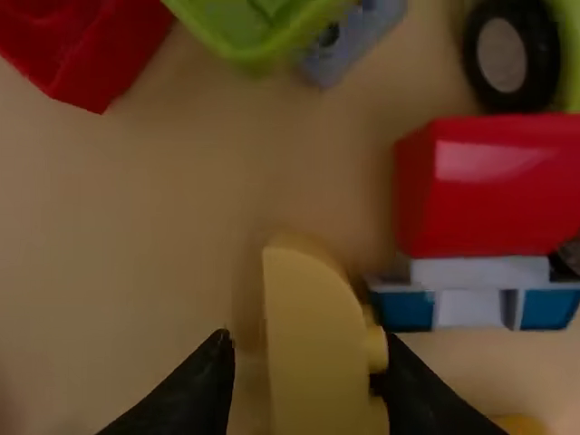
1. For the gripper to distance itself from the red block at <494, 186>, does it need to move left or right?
left
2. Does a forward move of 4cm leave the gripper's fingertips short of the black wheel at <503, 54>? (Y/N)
N
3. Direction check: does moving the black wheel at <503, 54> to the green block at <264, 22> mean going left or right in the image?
left
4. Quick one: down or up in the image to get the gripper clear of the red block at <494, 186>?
down
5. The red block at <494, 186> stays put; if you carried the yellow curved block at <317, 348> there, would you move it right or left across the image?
right
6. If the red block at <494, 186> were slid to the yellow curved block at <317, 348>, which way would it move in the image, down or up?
down
